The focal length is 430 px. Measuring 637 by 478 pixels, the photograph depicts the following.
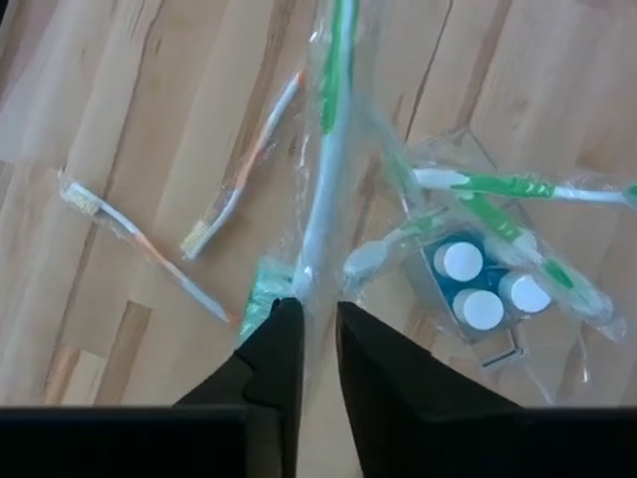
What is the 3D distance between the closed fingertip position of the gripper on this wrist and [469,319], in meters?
0.17

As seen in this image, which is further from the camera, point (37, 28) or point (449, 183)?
point (37, 28)

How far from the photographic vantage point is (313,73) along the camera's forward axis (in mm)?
350

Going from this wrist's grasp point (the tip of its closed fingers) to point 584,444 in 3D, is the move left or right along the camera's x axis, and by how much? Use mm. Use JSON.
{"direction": "right", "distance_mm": 22}

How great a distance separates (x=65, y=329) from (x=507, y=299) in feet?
1.10

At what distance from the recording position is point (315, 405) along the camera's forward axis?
1.136 feet

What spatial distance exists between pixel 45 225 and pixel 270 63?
232mm

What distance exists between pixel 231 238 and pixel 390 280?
0.13 metres

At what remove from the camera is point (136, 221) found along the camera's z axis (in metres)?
0.34

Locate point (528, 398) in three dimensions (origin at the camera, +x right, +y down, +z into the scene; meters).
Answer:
(0.165, 0.126, 0.351)

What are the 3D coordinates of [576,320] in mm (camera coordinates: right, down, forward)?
(202, 64, 353)

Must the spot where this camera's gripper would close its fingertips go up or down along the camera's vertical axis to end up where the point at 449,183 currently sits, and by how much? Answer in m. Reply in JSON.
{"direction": "up", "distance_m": 0.056}

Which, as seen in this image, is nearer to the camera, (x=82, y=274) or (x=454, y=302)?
(x=454, y=302)

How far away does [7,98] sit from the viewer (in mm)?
344

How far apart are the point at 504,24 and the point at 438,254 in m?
0.21

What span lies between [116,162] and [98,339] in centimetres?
14.9

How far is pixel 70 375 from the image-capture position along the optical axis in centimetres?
34.2

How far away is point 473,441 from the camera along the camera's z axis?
0.05m

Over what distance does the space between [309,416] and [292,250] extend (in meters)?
0.14

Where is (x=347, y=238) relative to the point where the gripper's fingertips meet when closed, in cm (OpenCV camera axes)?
(2.2, -2.1, 24.1)

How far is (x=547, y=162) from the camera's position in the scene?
0.35 m

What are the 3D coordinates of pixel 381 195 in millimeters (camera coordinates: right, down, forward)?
(50, -35, 351)

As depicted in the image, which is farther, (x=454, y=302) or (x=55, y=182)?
(x=55, y=182)

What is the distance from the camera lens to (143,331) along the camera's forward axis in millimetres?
344

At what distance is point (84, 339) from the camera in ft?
1.12
